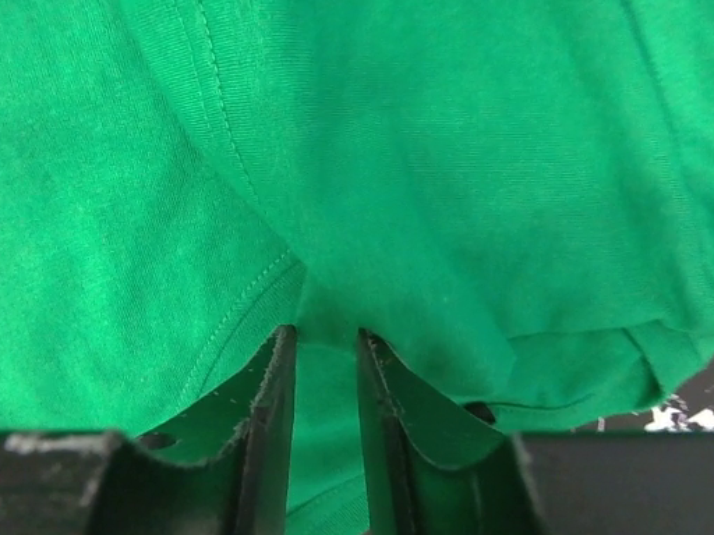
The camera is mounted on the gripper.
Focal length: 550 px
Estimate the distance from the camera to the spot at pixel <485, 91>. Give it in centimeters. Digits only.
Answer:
14.1
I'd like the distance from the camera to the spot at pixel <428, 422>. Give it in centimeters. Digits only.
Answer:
8.4
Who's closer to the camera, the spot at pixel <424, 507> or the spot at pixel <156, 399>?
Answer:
spot at pixel <424, 507>
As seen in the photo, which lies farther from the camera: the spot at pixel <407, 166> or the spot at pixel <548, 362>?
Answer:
spot at pixel <548, 362>
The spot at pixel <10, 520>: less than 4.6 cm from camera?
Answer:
yes
